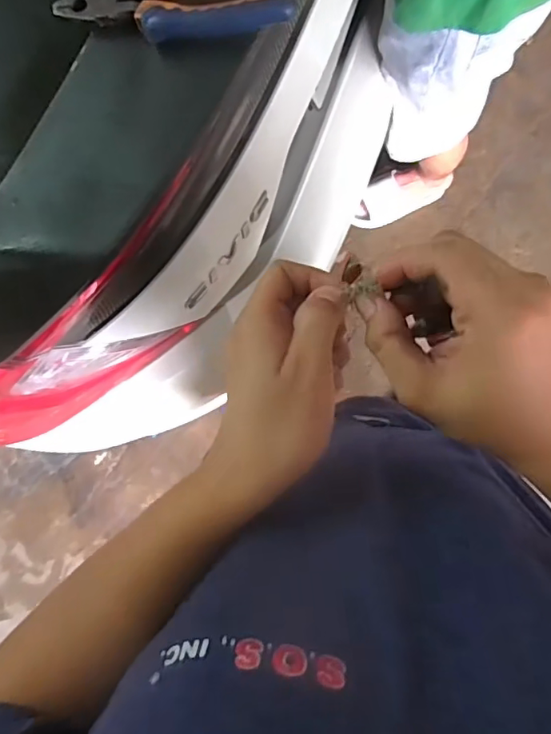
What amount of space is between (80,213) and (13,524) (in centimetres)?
133.2

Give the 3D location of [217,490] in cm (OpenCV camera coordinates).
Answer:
(-3.4, 6.9, 30.6)

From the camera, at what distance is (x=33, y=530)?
4.692 feet

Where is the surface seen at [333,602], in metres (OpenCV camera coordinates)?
(0.026, 0.109, 0.259)

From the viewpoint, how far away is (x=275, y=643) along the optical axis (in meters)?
0.23

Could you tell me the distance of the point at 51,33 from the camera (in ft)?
1.37

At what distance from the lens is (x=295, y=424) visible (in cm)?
28.7

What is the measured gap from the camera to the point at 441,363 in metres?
0.28

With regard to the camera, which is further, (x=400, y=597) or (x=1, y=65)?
(x=1, y=65)

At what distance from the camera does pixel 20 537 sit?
1.44m

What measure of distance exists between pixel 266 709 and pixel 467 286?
7.66 inches

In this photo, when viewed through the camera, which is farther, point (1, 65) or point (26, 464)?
point (26, 464)

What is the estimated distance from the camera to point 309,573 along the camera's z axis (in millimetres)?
282

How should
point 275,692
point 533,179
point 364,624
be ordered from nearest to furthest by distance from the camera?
point 275,692 → point 364,624 → point 533,179

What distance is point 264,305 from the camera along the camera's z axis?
30.2 centimetres

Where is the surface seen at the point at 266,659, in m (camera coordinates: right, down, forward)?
(-0.004, 0.118, 0.225)

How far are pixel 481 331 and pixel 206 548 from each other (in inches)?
7.36

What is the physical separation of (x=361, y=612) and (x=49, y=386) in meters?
0.49

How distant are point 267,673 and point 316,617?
0.04 metres

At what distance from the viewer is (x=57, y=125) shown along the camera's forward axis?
0.38 meters

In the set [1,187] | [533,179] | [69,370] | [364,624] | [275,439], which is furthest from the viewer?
[533,179]

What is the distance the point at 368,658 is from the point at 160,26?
40.1cm

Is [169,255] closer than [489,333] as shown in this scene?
No
